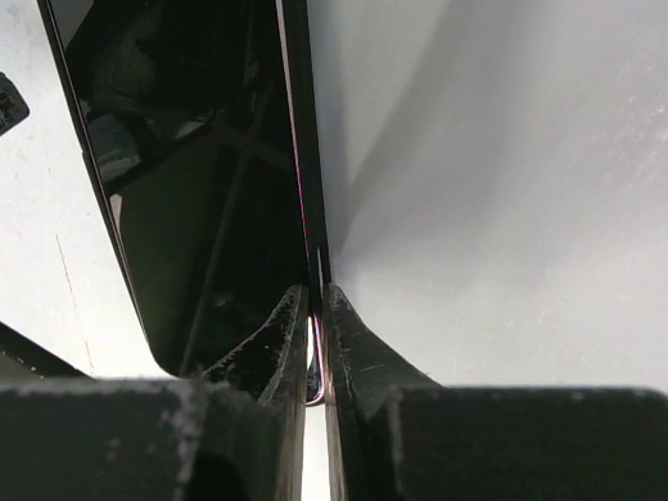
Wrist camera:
> What's the depth of the point at <413, 131> in this frame?
(1) 132 millimetres (2) 185 millimetres (3) 94 millimetres
1
> At what distance from the camera does the point at <630, 225> appear?
(1) 124 millimetres (2) 214 millimetres
1
> Can you see whether the point at <139, 95> or the point at <199, 293> is farther from the camera?
(1) the point at <139, 95> (2) the point at <199, 293>
2
> Say which is nearer to the lens: the point at <275, 472> or the point at <421, 303>.
(1) the point at <421, 303> (2) the point at <275, 472>
2
> So how far away from us is the point at <206, 46> in this picture?
(1) 223 millimetres (2) 125 millimetres (3) 705 millimetres (4) 396 millimetres
2
